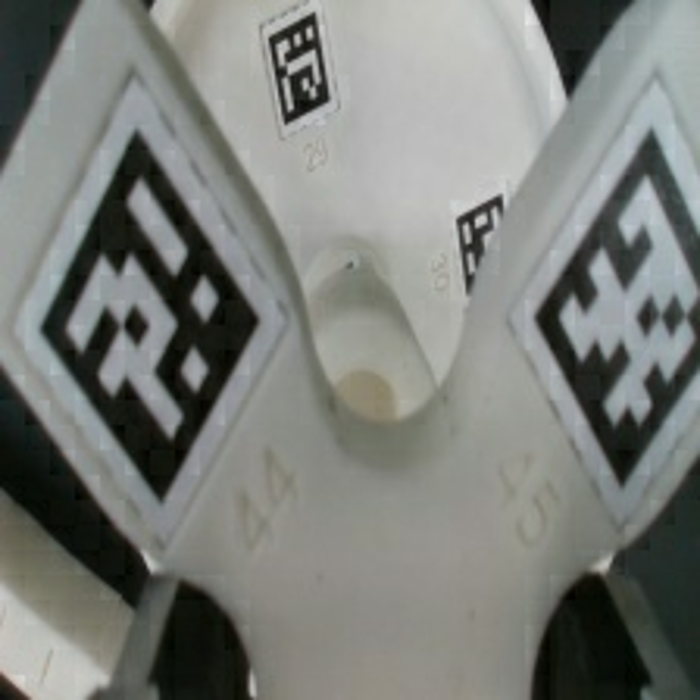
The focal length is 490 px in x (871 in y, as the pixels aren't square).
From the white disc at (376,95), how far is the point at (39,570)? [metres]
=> 0.178 m.
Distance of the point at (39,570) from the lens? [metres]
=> 0.204 m.
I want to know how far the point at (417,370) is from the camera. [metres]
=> 0.108 m.
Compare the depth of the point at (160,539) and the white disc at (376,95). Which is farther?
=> The white disc at (376,95).
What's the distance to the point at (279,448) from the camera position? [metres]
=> 0.067 m.
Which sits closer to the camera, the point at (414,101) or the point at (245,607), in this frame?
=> The point at (245,607).
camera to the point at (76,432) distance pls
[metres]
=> 0.064 m.
